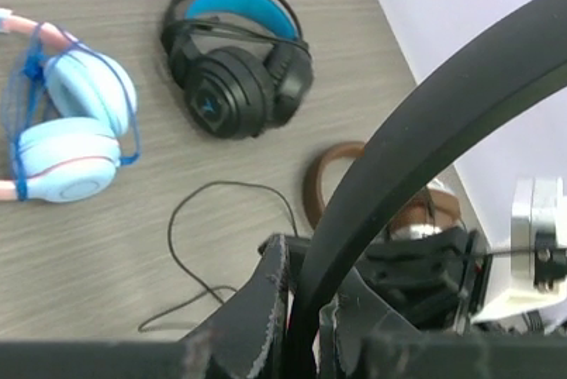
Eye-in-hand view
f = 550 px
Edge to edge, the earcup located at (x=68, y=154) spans 3.1 inches.
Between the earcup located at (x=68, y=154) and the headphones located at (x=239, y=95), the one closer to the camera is the earcup.
